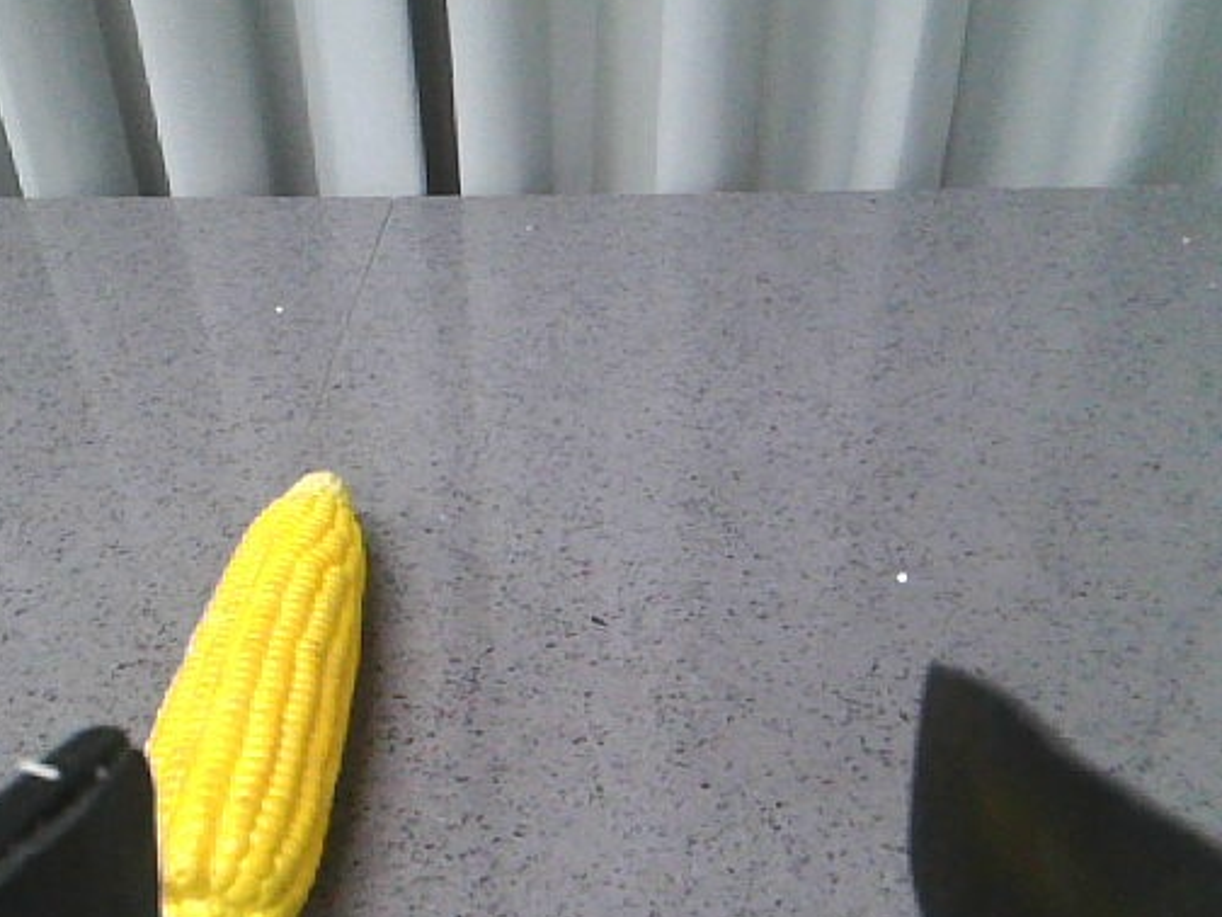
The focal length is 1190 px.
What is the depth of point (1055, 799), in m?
0.092
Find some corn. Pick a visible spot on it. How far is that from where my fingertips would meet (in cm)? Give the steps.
Where the fingertips would meet: pixel (548, 804), depth ≈ 11.7 cm
Corn: pixel (243, 748), depth ≈ 30.0 cm
Forward = object depth − fingertip depth = 30.0 − 11.7 = 18.3 cm
Right of the fingertips ≈ -7.2 cm
Down from the fingertips ≈ 3.6 cm
Straight-line distance = √(forward² + right² + down²) = √(18.3² + (-7.2)² + 3.6²) = 20.0 cm
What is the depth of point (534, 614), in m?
0.401
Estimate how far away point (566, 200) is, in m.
0.678
